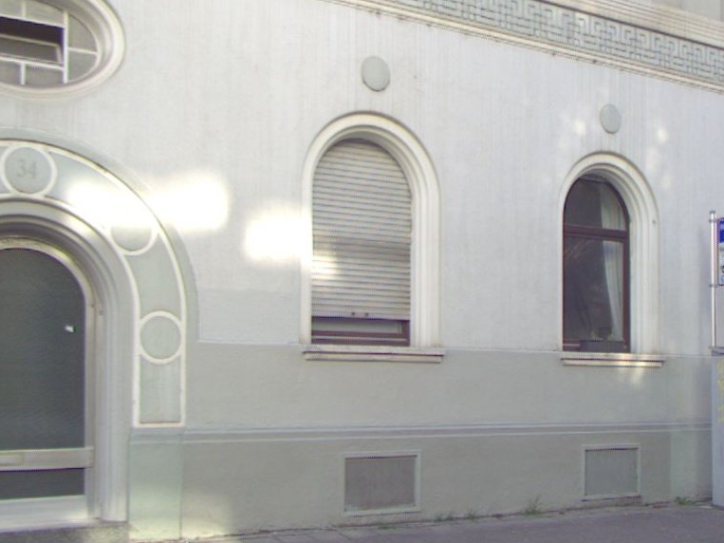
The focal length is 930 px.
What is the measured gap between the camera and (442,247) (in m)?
9.18

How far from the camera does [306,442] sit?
8241mm

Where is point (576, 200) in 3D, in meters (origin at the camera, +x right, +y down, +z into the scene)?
(3.01, -0.94, 13.09)

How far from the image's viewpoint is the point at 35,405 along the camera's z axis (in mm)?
7647

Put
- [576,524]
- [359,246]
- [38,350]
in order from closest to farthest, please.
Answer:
1. [38,350]
2. [576,524]
3. [359,246]

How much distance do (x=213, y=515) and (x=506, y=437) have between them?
10.3ft

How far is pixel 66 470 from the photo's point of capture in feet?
25.2

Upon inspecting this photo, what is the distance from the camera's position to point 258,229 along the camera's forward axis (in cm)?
829

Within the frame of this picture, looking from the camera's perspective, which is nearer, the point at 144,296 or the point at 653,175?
the point at 144,296

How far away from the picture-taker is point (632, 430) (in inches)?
398

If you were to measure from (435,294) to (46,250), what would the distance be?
11.8 feet

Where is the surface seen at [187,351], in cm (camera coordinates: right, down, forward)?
(-146, 65, 790)

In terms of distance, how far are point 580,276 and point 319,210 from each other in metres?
5.32

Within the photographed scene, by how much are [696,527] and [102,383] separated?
5402 millimetres

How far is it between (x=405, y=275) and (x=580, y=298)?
4388 mm

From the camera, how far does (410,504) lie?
28.5 ft

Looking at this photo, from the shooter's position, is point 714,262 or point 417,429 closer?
point 417,429

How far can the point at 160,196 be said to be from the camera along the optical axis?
791 centimetres

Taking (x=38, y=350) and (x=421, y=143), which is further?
(x=421, y=143)

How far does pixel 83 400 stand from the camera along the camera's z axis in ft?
25.5

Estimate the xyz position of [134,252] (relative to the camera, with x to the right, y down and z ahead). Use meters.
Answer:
(-1.85, -0.14, 7.74)

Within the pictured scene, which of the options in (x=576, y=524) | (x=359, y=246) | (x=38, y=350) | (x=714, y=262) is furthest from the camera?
(x=714, y=262)

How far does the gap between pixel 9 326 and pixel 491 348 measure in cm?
448
